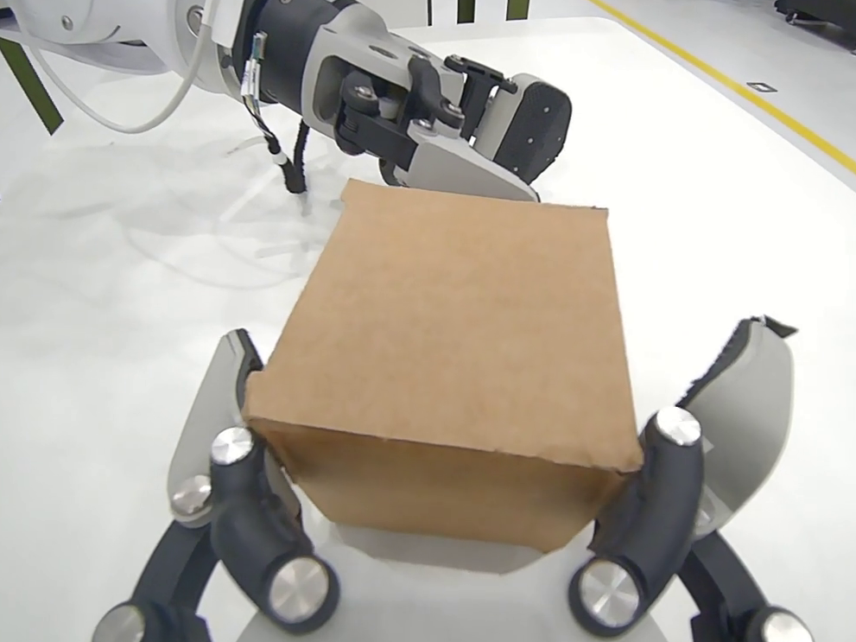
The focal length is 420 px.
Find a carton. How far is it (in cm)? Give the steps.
Position in the image: (459, 335)
Edge pixels: (274, 347), (630, 387)
Size in the image = sqrt((630 - 274)**2 + (387 - 347)**2) = 358 px
Actual size ~ 7.8 cm
Distance = focal length * actual size / size in the image = 420 * 7.8 / 358 = 9.2 cm
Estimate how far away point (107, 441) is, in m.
0.16
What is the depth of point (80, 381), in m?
0.18
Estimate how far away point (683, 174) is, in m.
0.28
